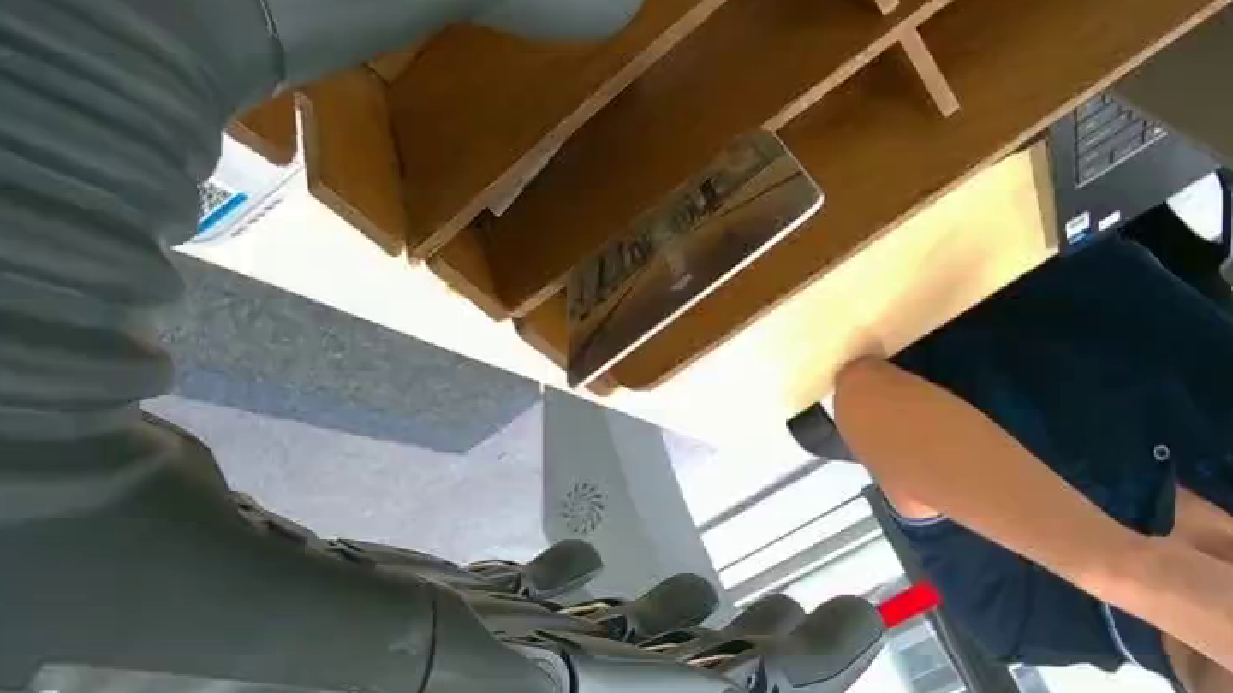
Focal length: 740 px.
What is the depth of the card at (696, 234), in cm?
13.9
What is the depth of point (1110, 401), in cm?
64.4
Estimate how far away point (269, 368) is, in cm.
156.9
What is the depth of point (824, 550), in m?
3.965
